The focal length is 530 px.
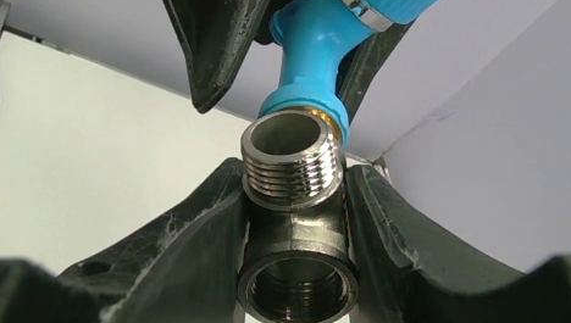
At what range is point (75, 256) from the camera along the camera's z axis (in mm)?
585

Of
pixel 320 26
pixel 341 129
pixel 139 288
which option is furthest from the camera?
pixel 320 26

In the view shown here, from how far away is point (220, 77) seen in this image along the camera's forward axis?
0.536 feet

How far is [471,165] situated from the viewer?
0.924m

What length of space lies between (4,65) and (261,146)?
66.0 cm

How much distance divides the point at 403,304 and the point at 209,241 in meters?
0.037

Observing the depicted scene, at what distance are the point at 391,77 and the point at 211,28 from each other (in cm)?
80.9

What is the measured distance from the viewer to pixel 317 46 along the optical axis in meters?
0.170

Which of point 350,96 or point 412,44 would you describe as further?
point 412,44

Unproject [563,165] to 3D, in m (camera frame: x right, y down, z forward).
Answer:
(0.418, 0.006, 0.776)

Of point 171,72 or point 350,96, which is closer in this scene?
point 350,96

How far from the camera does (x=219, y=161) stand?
0.800 meters

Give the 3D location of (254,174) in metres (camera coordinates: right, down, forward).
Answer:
(-0.007, 0.003, 0.119)

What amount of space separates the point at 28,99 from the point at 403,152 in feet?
2.295

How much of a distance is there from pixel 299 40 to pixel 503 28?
0.833m

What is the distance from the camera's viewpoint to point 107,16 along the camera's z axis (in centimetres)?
76.6

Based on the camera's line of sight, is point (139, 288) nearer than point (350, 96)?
Yes

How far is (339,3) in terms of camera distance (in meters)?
0.169

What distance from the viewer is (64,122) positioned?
67.3 centimetres

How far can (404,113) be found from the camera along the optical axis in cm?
103.2

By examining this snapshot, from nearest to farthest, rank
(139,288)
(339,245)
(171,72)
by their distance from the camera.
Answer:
1. (139,288)
2. (339,245)
3. (171,72)

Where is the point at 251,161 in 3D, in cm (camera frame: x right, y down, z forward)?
(-0.7, 0.0, 11.9)

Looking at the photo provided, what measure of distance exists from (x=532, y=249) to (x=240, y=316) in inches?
30.49
